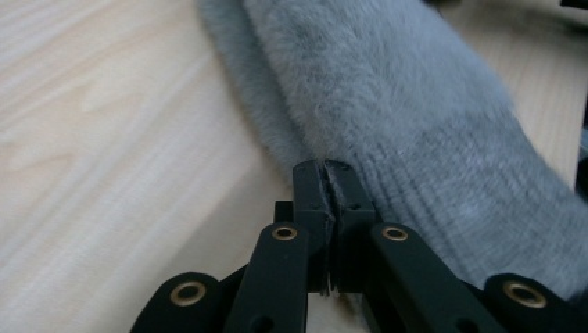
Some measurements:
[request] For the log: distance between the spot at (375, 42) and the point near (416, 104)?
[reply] About 1.4 inches, straight-line.
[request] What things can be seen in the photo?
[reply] A black gripper, a fuzzy grey fabric item, a pale wood-grain surface and some blurry dark objects at the right edge.
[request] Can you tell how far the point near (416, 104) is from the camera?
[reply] Somewhere near 5.4 inches.
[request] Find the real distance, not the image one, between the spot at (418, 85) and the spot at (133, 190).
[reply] I'd say 5.4 inches.
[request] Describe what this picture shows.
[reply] A black gripper with its jaws close together is at a fuzzy grey fabric item with a ribbed section, which lies on a light wood-grain surface.
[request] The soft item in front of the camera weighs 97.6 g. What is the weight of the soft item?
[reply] The soft item weighs 97.6 g.
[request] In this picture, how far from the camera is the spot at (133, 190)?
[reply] Roughly 5.2 inches from the viewpoint.
